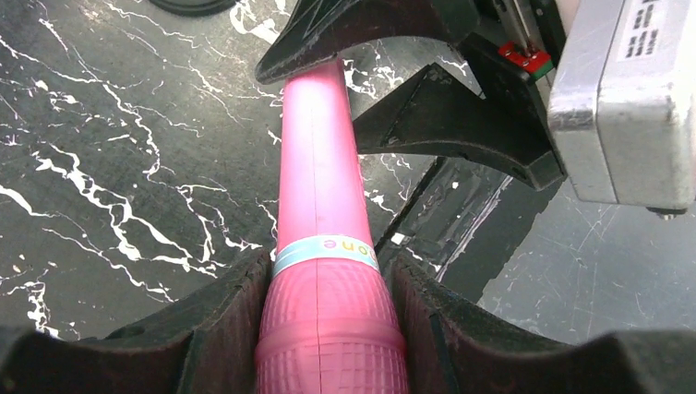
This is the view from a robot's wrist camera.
How much greater is the camera distance to the surface at (566, 327) than to the surface at (300, 0)? Roughly is fine. Reply in plain English.
Around 250 millimetres, I think.

Relative to the camera, is the surface at (331, 21) nearer than the surface at (104, 16)? Yes or no?
yes

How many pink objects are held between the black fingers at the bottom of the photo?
Just one

Give me the range from the camera to the surface at (187, 181). Roughly is fine. Reply in plain English.
337 millimetres or so.

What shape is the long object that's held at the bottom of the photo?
A tapered cylinder

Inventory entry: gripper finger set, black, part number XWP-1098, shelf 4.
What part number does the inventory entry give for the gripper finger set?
The part number given is XWP-1098.

How far is the spot at (318, 166) from me, looking through this camera? Roughly is fine. Reply in plain English.
149 millimetres.

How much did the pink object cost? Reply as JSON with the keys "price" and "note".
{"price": null, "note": "The photo can't show what the pink object cost."}

